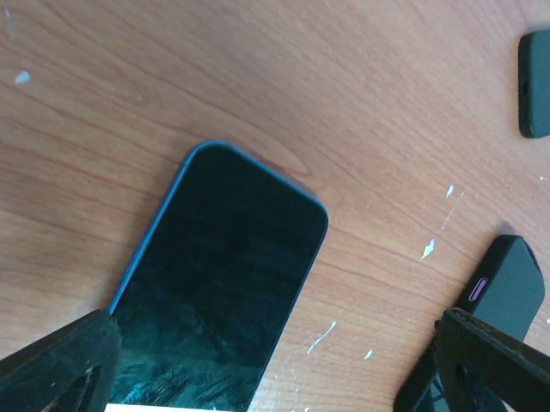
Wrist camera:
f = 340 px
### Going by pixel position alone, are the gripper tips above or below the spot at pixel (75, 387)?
above

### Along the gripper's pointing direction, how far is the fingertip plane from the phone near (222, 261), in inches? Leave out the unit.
1.5

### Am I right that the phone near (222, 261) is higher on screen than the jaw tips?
yes

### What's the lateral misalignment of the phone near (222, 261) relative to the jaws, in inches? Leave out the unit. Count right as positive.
-0.8

